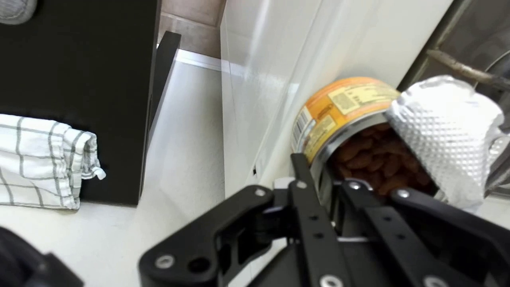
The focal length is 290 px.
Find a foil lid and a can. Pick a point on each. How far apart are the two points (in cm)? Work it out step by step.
Foil lid: at (445, 118), depth: about 13.2 cm
Can: at (344, 109), depth: about 15.7 cm
Offset across the image: about 3.9 cm
Depth offset = 15.7 - 13.2 = 2.5 cm
Total distance = sqrt(offset across the image^2 + depth offset^2) = sqrt(3.9^2 + 2.5^2) = 4.6 cm
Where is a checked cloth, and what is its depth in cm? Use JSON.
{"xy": [48, 150], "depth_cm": 37.3}
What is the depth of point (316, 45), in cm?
19.2
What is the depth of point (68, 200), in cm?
42.6
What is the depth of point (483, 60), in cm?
22.9
